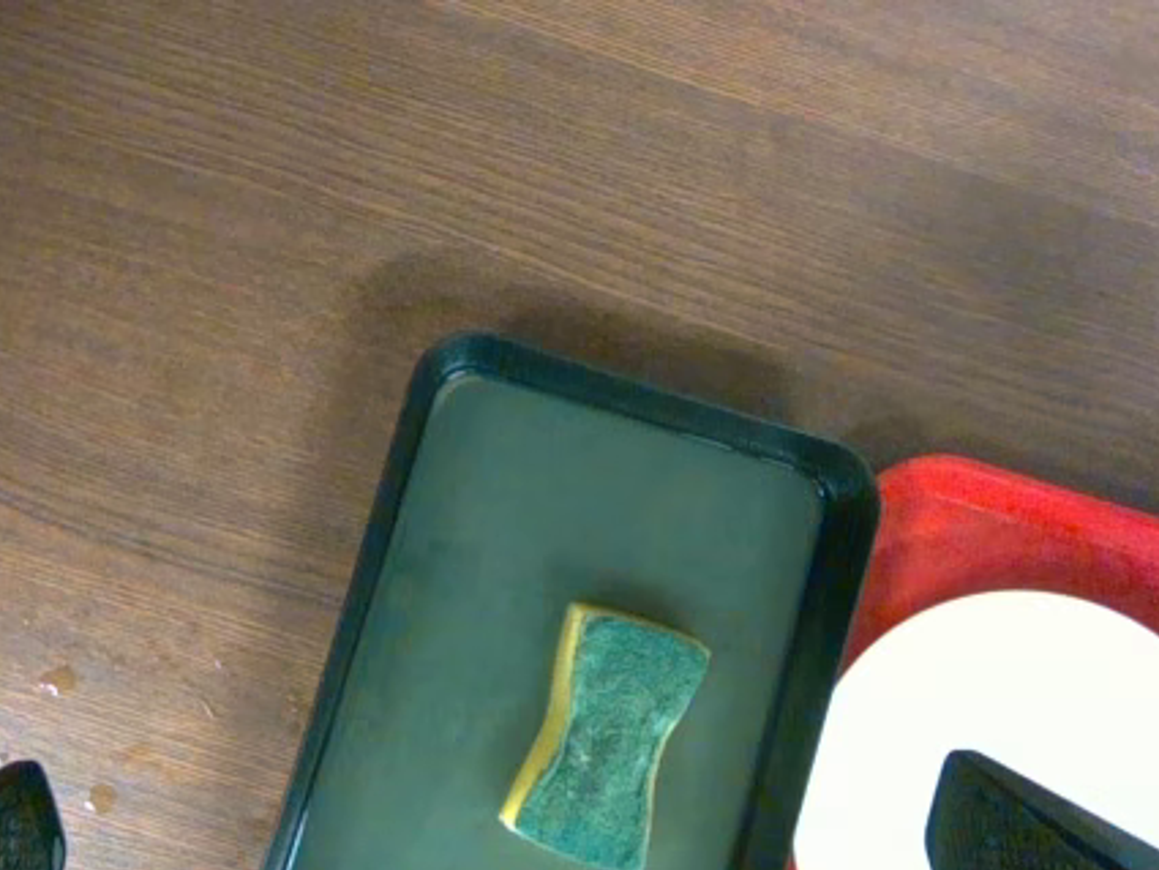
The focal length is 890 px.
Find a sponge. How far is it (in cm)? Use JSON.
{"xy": [628, 666], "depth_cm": 34.4}
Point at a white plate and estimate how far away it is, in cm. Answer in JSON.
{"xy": [1018, 677], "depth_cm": 37.1}
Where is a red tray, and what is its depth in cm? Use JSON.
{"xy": [985, 530], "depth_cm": 38.3}
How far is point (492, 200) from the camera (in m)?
0.386
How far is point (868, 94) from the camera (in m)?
0.402
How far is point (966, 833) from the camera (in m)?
0.089
